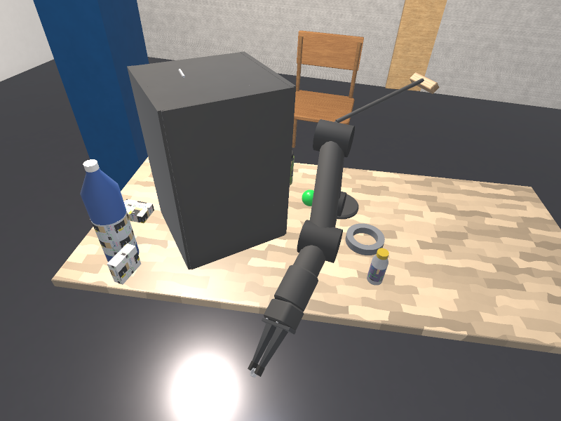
The ball at (308, 197) and the bottle at (378, 267): which one is nearer to the camera?

the bottle

Pixel (64, 296) and pixel (336, 133): which one is nearer to the camera?

pixel (336, 133)

Pixel (167, 209) and pixel (252, 406): which one is nearer to the camera?

pixel (167, 209)

